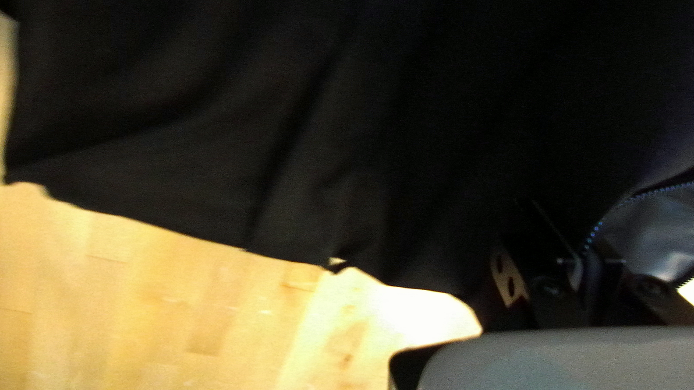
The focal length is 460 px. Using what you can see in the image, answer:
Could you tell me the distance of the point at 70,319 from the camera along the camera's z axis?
35.8 centimetres

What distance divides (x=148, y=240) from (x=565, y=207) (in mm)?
288

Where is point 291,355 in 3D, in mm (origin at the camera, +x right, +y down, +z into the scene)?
(-48, 141, 404)

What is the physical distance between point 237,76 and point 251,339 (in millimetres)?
256

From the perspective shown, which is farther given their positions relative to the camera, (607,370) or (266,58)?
(266,58)

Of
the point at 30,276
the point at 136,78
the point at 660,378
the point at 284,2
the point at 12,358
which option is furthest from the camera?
the point at 12,358

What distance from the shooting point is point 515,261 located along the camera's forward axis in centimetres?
13.1

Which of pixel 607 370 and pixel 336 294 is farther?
pixel 336 294

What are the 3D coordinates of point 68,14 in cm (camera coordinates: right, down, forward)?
(-12.3, -8.0, 20.6)

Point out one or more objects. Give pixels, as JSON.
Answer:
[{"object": "zipper", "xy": [681, 185]}]

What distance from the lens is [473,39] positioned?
0.624ft

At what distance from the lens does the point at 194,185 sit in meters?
0.233

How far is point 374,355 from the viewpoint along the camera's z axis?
41.6 centimetres

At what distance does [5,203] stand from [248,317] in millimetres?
188

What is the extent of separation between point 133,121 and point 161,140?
17 millimetres

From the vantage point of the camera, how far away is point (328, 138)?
0.216 meters

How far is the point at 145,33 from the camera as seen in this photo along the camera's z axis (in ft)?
0.681

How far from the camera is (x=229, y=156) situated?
22.6 centimetres
